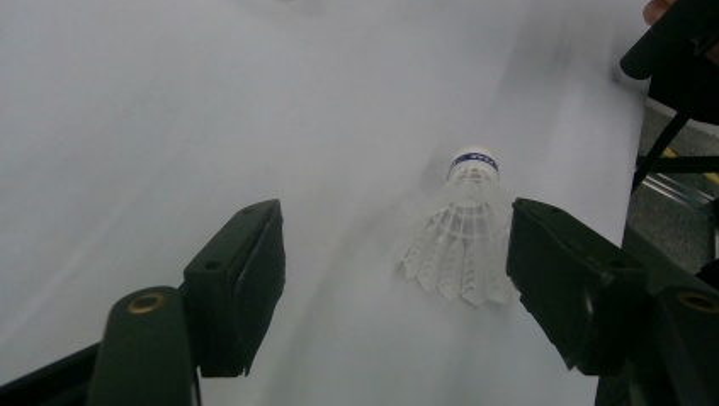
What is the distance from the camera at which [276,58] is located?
0.23 metres

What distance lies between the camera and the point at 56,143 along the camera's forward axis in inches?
6.97

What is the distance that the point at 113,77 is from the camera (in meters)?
0.20

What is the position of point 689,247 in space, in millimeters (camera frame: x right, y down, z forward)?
(1004, 135, 1111)

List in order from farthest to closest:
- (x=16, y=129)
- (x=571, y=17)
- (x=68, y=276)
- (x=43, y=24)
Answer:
(x=571, y=17) → (x=43, y=24) → (x=16, y=129) → (x=68, y=276)

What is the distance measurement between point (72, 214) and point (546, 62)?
316mm

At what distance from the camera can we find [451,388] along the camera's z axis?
6.36 inches

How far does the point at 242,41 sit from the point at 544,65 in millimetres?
219

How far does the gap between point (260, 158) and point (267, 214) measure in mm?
111

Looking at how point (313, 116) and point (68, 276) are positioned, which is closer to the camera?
point (68, 276)

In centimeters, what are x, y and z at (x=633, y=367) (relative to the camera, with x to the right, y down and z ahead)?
(4.9, 2.9, 6.5)

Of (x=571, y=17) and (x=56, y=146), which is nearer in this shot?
(x=56, y=146)

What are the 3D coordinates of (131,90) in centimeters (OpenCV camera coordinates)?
(-12.3, -6.1, 19.8)

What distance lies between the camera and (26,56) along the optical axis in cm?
19.5

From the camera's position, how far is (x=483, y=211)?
199mm

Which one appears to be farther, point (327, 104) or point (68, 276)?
point (327, 104)

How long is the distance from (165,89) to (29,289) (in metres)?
0.12

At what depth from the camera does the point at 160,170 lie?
0.18 meters

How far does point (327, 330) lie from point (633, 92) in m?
0.29

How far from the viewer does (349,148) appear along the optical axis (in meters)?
0.21

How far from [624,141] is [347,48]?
20.4cm

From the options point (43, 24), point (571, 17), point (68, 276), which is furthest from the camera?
point (571, 17)

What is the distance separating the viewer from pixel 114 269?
0.516ft
